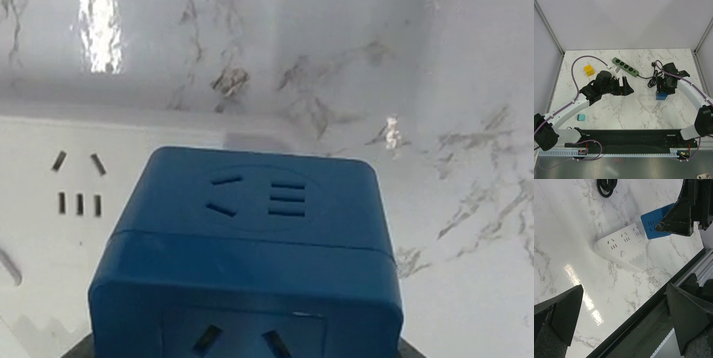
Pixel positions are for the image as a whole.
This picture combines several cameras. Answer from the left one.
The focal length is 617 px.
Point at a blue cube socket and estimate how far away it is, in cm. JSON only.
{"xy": [247, 277], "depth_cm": 11.4}
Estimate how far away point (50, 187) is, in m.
0.207
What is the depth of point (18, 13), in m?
0.212
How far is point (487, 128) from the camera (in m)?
0.213
